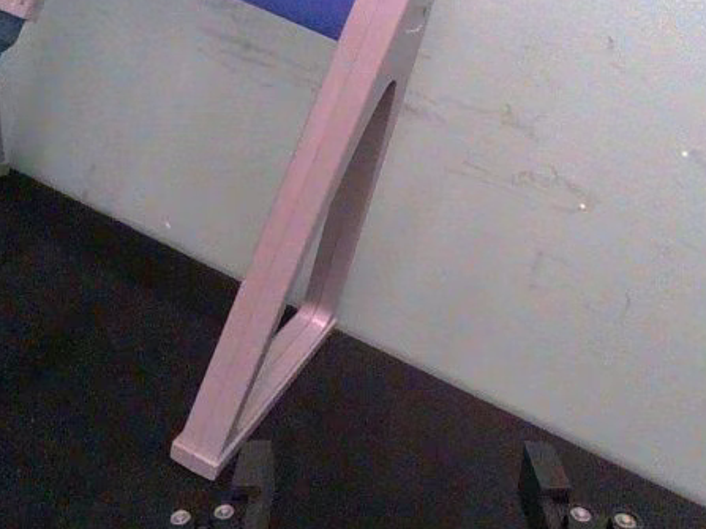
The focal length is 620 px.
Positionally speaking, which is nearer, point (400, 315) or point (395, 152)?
point (395, 152)

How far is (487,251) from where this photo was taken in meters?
0.404

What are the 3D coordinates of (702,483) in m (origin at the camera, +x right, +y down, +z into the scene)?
(0.238, 0.150, 0.414)

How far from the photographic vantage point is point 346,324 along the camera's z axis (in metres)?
0.453

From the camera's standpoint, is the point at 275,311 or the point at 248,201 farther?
the point at 248,201

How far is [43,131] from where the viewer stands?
1.565 ft

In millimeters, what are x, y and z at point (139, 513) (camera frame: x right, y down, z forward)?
(-92, 108, 270)

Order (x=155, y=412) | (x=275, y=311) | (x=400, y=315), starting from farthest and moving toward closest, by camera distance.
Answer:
(x=400, y=315), (x=155, y=412), (x=275, y=311)

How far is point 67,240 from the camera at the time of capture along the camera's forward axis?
1.417 feet

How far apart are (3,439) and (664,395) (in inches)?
14.98

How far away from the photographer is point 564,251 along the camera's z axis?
0.390m

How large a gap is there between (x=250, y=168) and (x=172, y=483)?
0.225m

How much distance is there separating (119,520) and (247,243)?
0.231 m

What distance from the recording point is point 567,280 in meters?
0.395

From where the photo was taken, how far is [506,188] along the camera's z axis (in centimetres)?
38.7

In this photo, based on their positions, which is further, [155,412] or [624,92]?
[624,92]

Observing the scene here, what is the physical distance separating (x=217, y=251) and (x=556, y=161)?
0.819ft

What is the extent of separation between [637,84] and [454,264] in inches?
6.07

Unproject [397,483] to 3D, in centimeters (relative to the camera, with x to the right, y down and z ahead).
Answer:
(2.4, 11.9, 33.7)

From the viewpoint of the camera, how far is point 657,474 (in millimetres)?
421

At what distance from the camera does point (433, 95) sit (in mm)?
381

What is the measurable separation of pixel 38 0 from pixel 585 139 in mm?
293

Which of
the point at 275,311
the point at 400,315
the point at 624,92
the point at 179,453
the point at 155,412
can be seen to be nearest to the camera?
the point at 275,311
